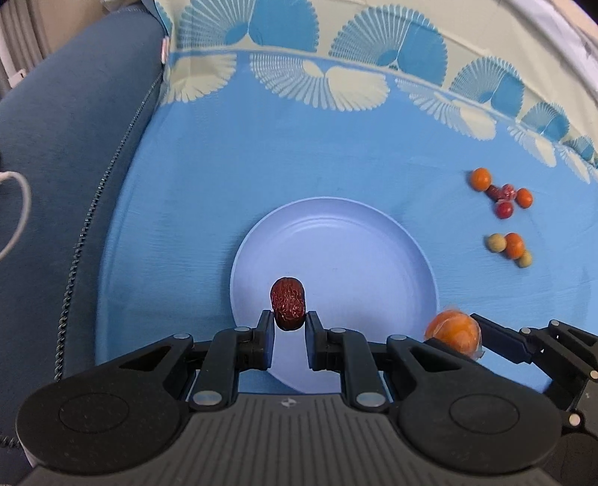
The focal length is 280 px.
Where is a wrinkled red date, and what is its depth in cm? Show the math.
Position in the image: (288, 307)
Edge pixels: (271, 305), (305, 302)
Span in the image = √((305 − 271)² + (305 − 302)²) = 34 px
Real span ≈ 1.9 cm
Distance from the camera = focal length × real span ÷ span in the image = 280 × 1.9 ÷ 34 = 15.6 cm
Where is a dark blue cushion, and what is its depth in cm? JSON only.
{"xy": [56, 187], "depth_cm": 17.4}
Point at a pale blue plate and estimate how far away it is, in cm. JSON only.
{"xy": [355, 262], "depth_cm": 27.9}
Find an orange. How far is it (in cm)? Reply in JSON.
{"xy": [454, 333], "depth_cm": 14.6}
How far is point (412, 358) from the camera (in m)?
0.079
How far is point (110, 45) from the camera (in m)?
0.250
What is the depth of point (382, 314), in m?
0.256
